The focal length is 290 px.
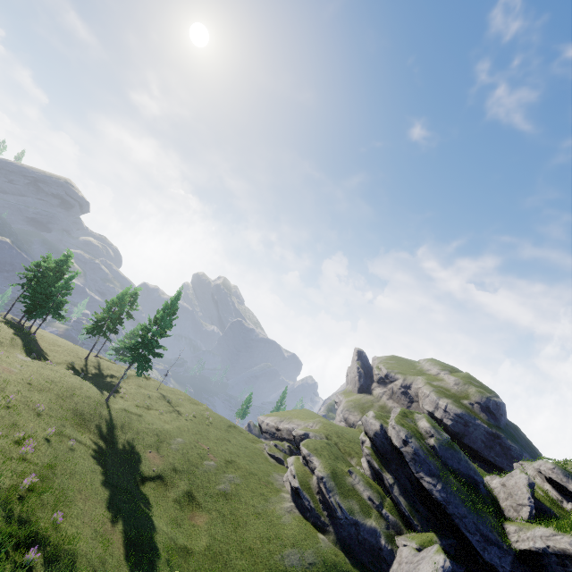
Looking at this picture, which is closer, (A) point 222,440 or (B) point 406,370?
(A) point 222,440

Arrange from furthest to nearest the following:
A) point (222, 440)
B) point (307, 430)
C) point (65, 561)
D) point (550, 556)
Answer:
point (307, 430) > point (222, 440) > point (550, 556) > point (65, 561)

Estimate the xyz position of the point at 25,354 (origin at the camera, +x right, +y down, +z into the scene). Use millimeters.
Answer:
(-29833, 7829, 32750)

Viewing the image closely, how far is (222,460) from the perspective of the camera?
35156mm

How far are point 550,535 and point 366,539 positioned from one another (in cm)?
1548

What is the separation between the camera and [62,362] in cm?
4066

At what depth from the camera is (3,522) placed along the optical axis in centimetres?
1388

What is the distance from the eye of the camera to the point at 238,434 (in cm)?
4659

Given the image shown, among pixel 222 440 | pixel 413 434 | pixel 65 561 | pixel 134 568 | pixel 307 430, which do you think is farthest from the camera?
pixel 307 430

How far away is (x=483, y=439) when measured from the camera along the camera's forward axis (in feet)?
160

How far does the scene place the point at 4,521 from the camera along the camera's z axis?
13.9 metres

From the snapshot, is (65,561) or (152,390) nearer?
(65,561)

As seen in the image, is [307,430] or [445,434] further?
[307,430]

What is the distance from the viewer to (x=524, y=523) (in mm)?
26750

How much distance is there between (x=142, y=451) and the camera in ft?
95.1

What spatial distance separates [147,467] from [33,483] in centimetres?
1205

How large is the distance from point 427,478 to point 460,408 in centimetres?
2757

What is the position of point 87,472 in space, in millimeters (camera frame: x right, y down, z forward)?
(-15253, 14294, 21938)

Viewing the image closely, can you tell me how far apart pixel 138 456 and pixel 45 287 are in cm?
3098

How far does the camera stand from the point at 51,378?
29.7 meters

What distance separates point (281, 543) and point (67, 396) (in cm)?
2514

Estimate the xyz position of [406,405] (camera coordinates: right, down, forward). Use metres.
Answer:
(25.68, 25.49, 61.09)

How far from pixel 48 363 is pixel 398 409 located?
144 ft
